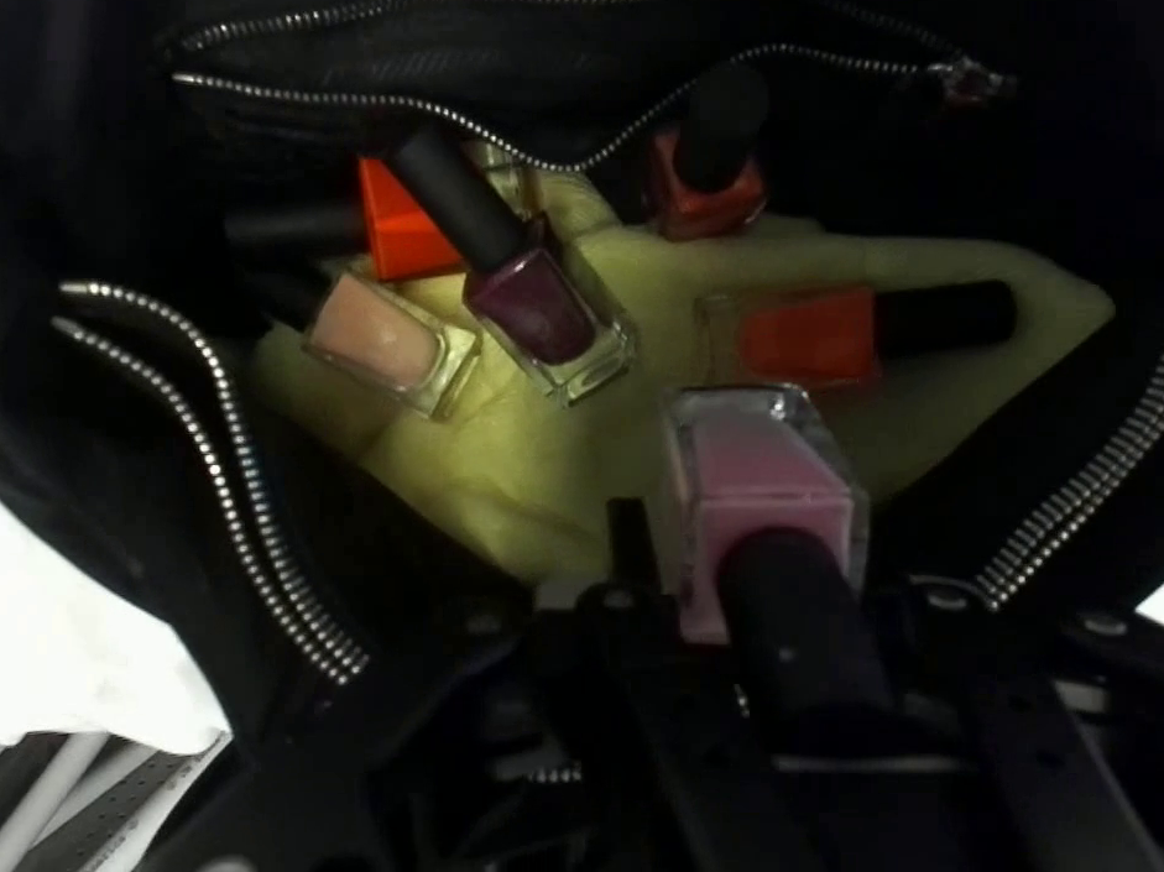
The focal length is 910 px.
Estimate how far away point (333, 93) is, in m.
0.21
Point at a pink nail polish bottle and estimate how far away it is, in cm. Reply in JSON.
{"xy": [756, 465], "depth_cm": 14.6}
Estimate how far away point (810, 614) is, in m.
0.12
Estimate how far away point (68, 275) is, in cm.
18.0
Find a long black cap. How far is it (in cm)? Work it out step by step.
Pixel: (954, 317)
Opposite edges: (875, 327), (1016, 310)
Size in pixels = sqrt((1016 - 875)^2 + (327 - 310)^2) = 142 px
Actual size: about 3.7 cm
Distance = focal length * actual size / size in pixels = 910 * 3.7 / 142 = 23.7 cm
